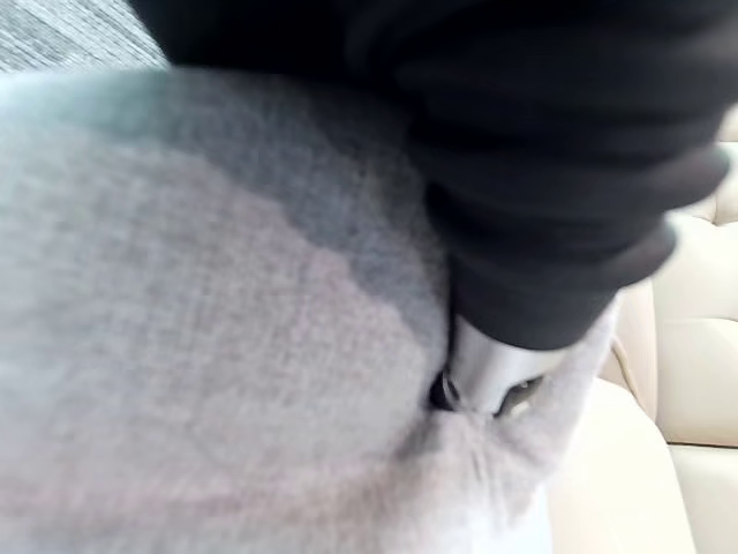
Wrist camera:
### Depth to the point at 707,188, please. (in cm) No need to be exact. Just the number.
6

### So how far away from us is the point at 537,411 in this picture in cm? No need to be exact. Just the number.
9

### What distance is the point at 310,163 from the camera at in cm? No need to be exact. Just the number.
7

